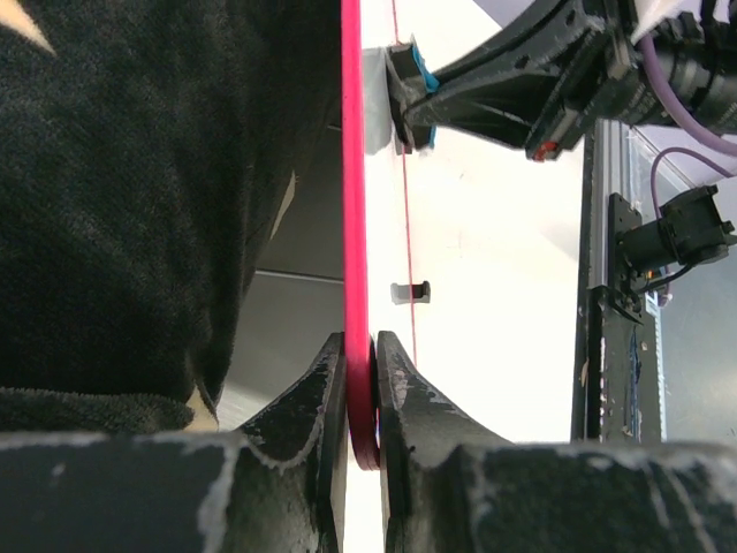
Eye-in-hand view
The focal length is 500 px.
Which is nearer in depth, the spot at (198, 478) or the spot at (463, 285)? spot at (198, 478)
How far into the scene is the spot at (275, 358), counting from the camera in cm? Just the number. 37.7
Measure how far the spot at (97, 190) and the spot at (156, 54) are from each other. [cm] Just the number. 5.5
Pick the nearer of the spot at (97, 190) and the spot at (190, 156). spot at (97, 190)
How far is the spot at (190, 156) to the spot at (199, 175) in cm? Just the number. 0.8
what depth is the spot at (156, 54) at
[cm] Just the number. 17.0
